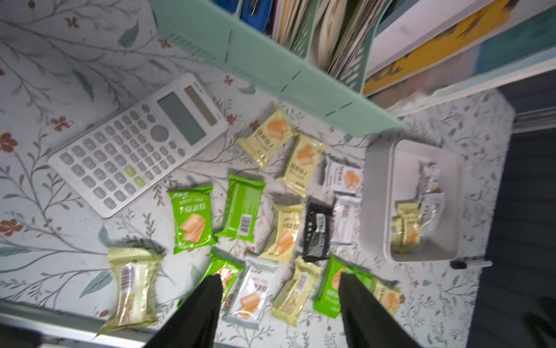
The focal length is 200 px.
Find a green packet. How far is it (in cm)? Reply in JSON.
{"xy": [246, 189], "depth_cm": 26.4}
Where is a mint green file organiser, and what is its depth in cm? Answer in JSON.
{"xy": [211, 33], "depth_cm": 20.9}
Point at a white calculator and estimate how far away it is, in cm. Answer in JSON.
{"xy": [124, 155], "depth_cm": 21.3}
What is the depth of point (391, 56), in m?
0.27
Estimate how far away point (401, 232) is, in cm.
37.0
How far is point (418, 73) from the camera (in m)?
0.24
